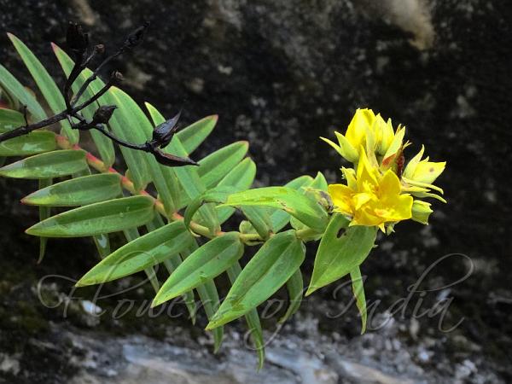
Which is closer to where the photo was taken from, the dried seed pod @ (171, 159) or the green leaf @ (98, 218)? The dried seed pod.
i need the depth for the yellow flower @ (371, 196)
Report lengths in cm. 28.3 centimetres.
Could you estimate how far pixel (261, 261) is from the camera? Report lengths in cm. 32.1 centimetres.
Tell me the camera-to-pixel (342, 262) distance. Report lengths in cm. 29.5 centimetres.
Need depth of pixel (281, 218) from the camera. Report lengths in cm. 36.0 centimetres.
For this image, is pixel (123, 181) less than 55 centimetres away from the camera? Yes.
